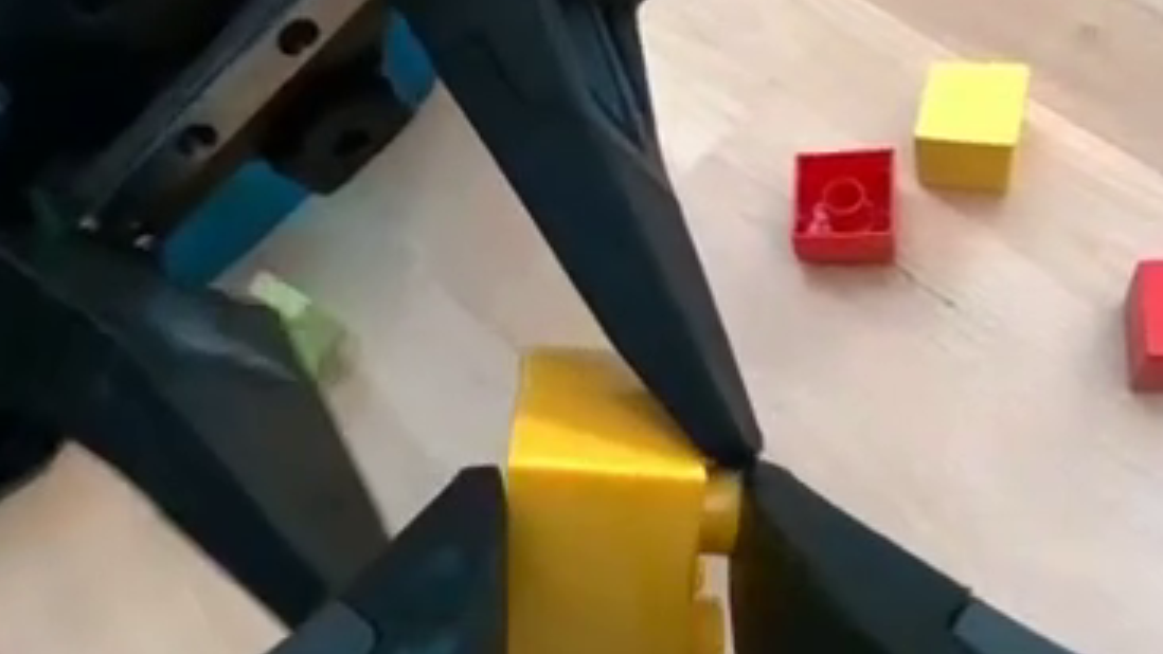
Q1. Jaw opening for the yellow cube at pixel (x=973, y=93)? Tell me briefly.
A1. To grasp the yellow cube at pixel (x=973, y=93), the gripper must open about 3.0 cm.

